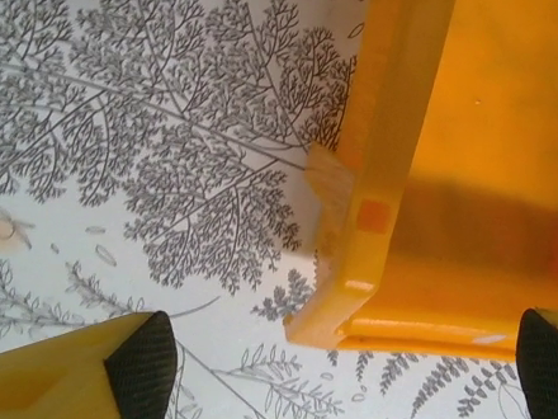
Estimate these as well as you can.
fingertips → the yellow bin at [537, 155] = 135 millimetres
